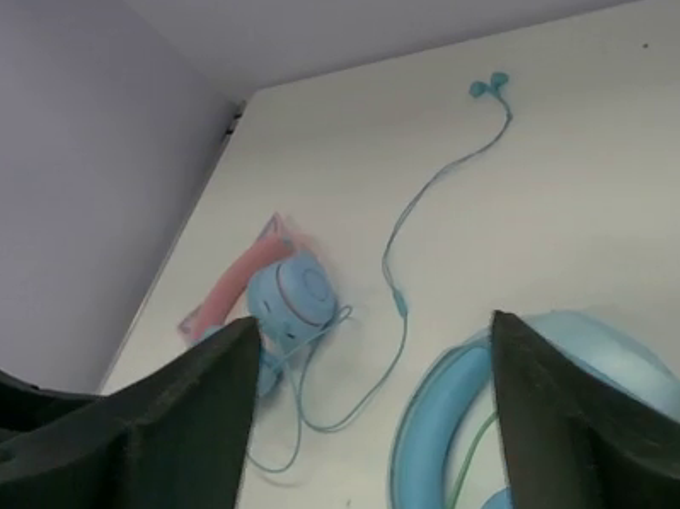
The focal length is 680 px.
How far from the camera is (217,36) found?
92.9 cm

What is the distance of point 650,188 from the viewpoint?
0.501m

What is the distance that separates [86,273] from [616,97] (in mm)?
681

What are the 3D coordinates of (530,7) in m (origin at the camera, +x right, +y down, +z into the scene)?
(0.198, -0.257, 0.679)

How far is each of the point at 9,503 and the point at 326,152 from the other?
763mm

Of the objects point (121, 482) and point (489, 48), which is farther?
point (489, 48)

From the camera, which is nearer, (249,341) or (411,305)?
(249,341)

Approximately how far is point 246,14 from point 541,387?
84.7 cm

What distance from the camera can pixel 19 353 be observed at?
0.846 metres

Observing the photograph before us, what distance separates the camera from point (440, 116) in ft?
2.315

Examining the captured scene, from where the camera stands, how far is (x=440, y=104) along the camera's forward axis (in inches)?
28.19

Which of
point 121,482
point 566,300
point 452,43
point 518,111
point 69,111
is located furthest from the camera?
point 69,111

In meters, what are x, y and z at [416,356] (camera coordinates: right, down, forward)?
(0.065, 0.085, 0.563)

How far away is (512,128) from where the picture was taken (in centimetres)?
63.0

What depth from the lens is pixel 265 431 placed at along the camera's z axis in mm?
631

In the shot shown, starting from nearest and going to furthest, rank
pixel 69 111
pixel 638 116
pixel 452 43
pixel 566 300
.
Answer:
pixel 566 300
pixel 638 116
pixel 452 43
pixel 69 111

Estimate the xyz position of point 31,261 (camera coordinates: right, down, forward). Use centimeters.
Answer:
(-37.7, 0.8, 85.8)

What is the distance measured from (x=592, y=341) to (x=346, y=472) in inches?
10.14

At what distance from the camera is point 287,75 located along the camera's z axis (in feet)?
3.130

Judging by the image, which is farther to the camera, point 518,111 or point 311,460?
point 518,111

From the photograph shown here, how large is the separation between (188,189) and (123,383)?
0.315 meters

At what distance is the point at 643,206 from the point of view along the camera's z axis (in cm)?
49.7

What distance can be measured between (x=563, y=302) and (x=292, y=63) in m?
0.568
